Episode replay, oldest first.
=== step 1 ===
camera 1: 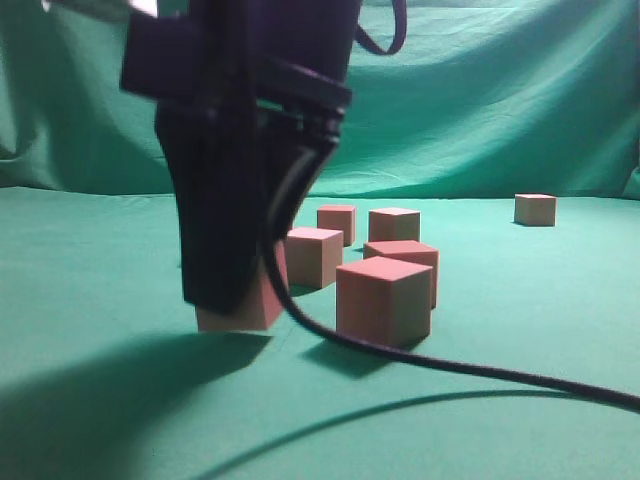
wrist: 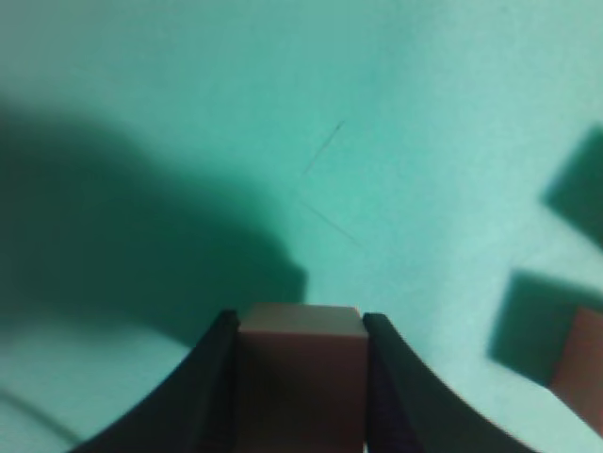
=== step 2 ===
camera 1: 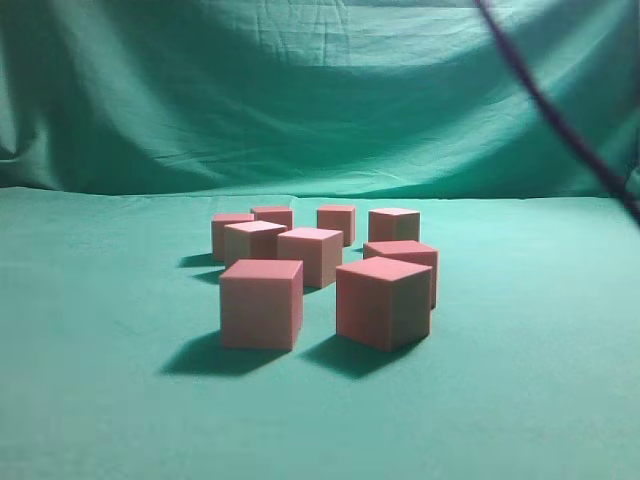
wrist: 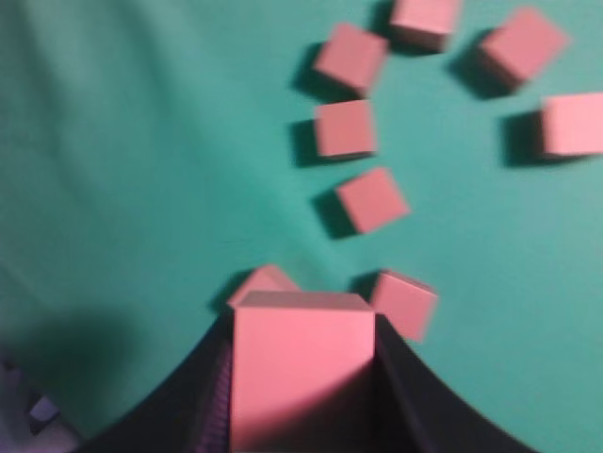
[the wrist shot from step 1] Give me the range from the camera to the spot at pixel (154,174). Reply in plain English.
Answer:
Estimated at 13.8 cm.
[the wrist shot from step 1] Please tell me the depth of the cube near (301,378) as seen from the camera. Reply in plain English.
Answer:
It's about 10.1 cm away.
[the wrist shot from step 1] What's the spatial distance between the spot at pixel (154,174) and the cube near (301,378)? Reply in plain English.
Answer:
I'd say 7.5 cm.
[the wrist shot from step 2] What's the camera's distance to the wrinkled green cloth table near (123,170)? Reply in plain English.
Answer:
About 34.0 cm from the camera.
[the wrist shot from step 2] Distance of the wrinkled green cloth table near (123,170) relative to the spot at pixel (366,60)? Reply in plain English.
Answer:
Roughly 19.2 cm in a straight line.
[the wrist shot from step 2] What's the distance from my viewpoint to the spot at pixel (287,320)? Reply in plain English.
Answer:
The depth is 9.5 cm.
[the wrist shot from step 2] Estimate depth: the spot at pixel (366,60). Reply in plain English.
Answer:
The camera is 26.9 cm from the spot at pixel (366,60).
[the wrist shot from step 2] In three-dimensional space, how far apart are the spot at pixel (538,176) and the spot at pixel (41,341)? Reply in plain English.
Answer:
They're about 36.7 cm apart.
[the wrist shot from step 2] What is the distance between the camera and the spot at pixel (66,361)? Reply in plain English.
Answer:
Its depth is about 35.0 cm.
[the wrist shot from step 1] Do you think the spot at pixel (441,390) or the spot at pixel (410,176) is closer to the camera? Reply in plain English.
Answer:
It's the spot at pixel (441,390).
